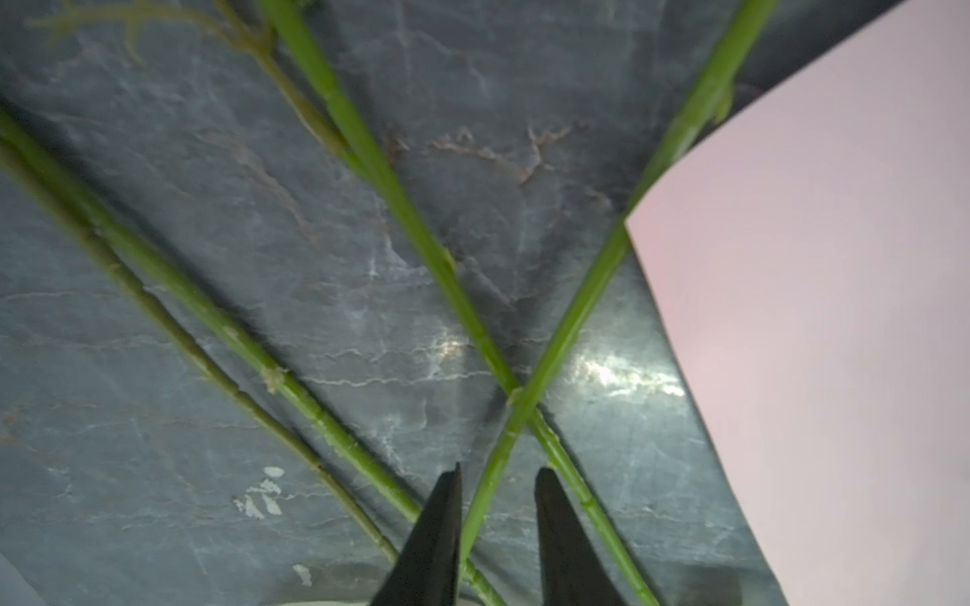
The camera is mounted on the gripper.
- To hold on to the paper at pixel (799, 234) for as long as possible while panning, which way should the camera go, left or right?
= right
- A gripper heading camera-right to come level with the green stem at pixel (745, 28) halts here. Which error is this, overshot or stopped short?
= stopped short
